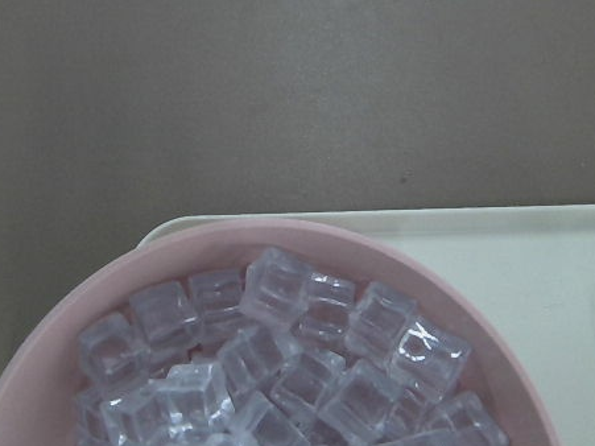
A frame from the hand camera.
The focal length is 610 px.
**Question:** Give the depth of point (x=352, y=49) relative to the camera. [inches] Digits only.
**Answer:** 14.4

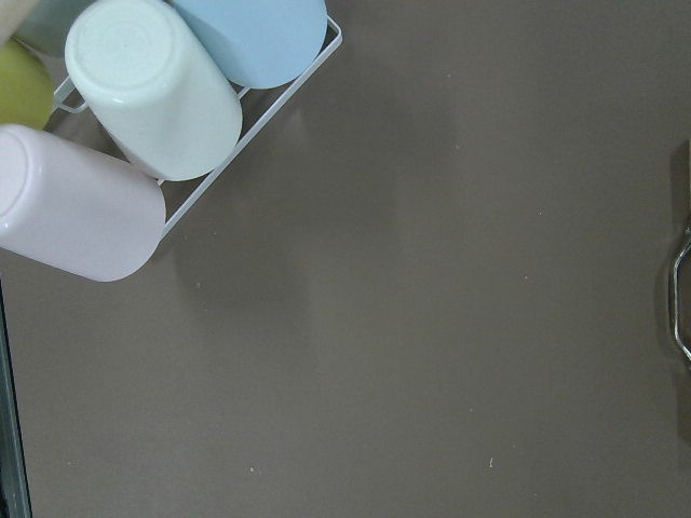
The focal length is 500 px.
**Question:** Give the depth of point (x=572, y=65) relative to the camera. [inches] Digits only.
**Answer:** 14.3

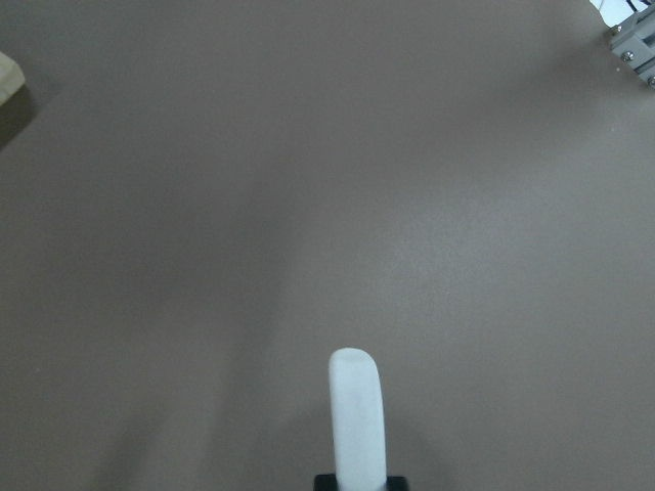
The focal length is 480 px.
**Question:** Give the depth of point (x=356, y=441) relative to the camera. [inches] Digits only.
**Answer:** 5.6

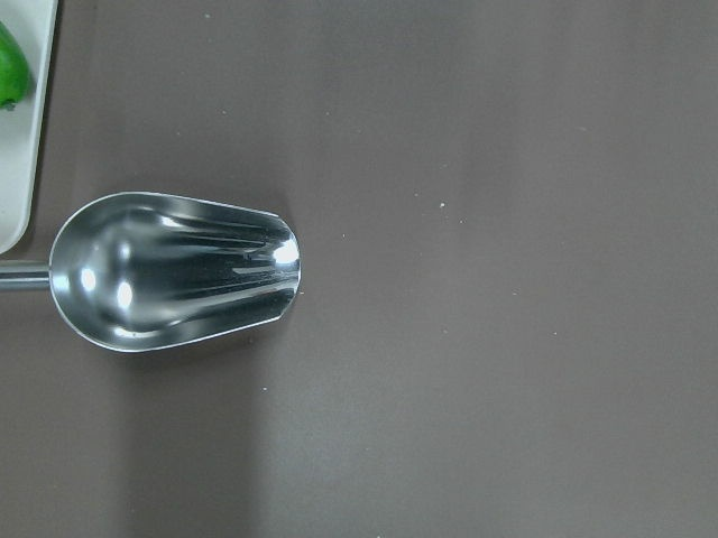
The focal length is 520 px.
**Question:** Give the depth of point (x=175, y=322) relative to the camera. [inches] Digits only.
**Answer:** 13.0

